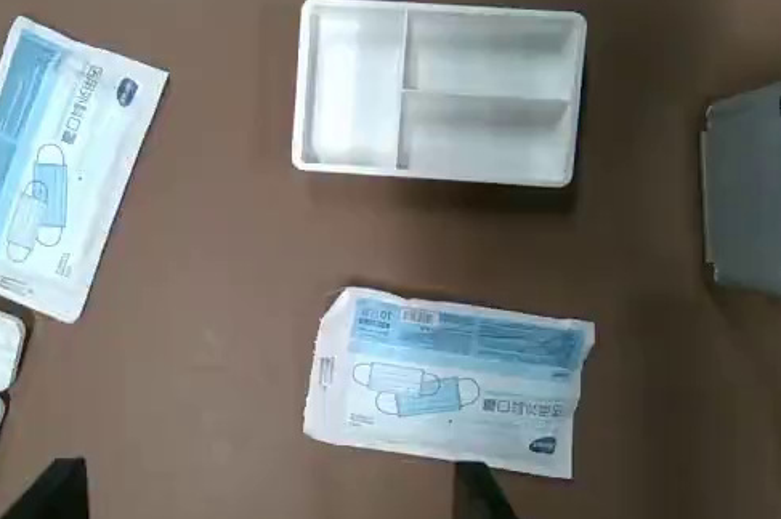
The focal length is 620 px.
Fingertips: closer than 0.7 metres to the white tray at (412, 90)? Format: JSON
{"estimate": true}
